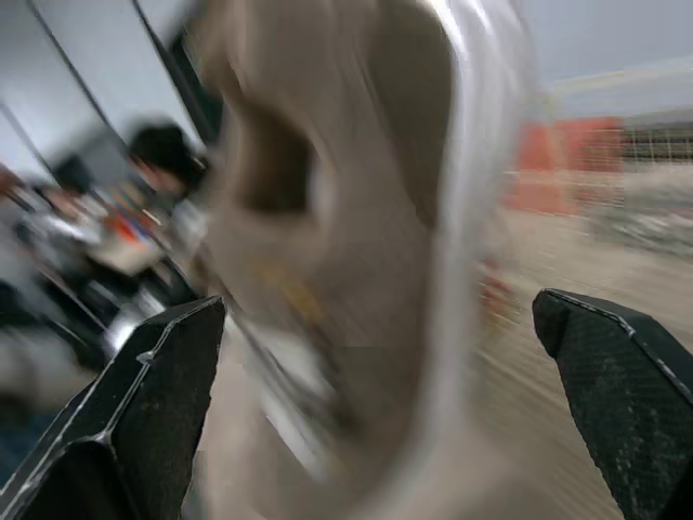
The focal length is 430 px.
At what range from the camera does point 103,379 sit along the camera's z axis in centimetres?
6.5

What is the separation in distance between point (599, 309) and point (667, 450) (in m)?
0.03

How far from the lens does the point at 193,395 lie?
0.266ft

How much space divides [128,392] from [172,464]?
1.8 cm

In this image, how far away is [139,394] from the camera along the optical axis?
0.06 m

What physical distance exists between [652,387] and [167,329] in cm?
8.0

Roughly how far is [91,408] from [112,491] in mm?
12

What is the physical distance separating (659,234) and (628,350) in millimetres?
458

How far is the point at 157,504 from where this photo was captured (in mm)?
66

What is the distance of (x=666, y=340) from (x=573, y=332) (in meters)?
0.02

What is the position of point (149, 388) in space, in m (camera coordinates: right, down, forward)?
(-0.030, 0.019, 0.065)

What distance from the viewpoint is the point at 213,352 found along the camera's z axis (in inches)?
3.75

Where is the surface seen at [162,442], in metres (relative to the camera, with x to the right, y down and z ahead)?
(-0.030, 0.029, 0.068)

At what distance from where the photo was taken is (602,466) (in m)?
0.08

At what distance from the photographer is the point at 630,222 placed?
1.527 feet

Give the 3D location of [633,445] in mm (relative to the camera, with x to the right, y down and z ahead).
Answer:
(48, 30, 69)

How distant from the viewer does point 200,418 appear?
0.278 ft

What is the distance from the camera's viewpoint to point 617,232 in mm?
471
